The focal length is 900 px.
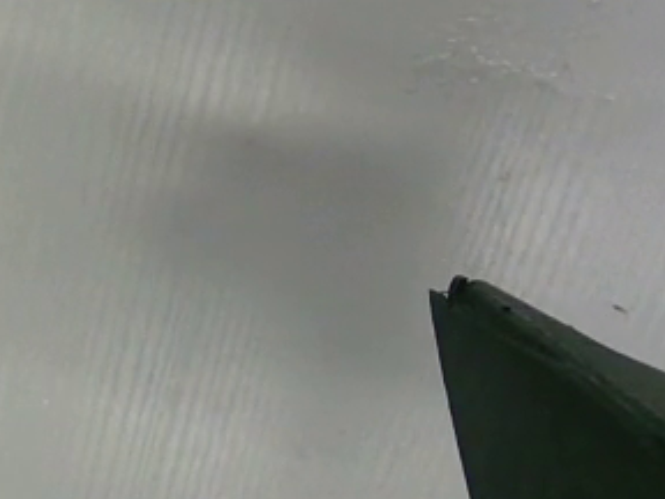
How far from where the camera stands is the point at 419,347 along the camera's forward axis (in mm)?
263

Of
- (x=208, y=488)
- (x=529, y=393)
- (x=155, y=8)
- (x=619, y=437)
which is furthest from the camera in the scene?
(x=208, y=488)

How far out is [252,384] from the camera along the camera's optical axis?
26.6 cm

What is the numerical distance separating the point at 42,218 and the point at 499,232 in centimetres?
13.2

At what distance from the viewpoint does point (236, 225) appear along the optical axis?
0.849 feet

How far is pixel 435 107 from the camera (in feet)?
0.830

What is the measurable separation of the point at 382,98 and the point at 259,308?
0.069 metres

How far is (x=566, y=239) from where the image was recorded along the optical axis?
25.8 centimetres

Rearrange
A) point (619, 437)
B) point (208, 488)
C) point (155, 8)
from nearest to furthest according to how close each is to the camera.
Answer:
point (619, 437) < point (155, 8) < point (208, 488)

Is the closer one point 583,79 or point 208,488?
point 583,79

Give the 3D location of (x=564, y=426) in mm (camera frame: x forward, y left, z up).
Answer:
(107, -25, -20)

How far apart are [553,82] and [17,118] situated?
0.152 m

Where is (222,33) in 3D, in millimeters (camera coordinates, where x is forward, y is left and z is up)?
(251, 31, 61)

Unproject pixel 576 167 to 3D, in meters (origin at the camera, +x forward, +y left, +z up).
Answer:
(0.255, -0.065, 0.023)

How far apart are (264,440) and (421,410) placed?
46 mm

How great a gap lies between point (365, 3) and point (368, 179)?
49 millimetres

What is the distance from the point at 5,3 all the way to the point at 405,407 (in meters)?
0.165

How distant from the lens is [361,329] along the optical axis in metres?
0.263

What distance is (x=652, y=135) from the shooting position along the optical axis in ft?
0.831

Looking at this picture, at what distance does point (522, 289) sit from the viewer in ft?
0.853

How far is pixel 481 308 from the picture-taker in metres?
0.134

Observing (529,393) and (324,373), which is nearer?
(529,393)
